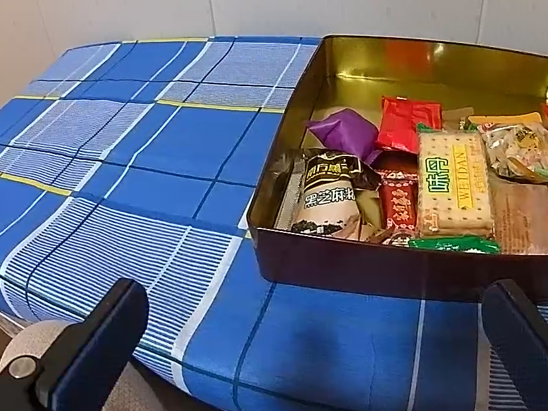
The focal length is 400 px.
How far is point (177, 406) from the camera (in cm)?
21.6
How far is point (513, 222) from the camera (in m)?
0.245
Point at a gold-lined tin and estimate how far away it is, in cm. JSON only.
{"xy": [449, 57], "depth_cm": 41.2}
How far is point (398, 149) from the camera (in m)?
0.321
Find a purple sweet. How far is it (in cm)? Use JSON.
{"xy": [344, 129], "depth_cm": 32.5}
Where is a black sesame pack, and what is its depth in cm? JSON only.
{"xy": [328, 194], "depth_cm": 26.4}
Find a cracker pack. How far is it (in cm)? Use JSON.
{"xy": [452, 184], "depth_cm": 26.1}
